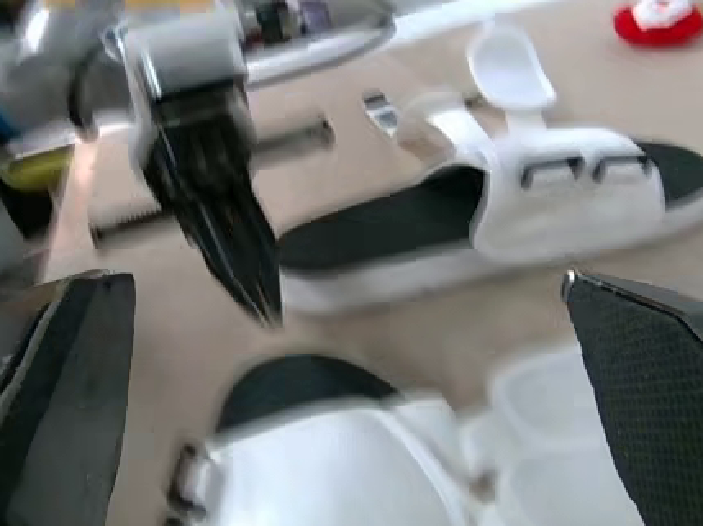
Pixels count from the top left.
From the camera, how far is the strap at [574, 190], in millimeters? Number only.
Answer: 328
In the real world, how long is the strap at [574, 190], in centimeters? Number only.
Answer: 9.6
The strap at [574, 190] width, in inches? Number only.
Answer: 2.6
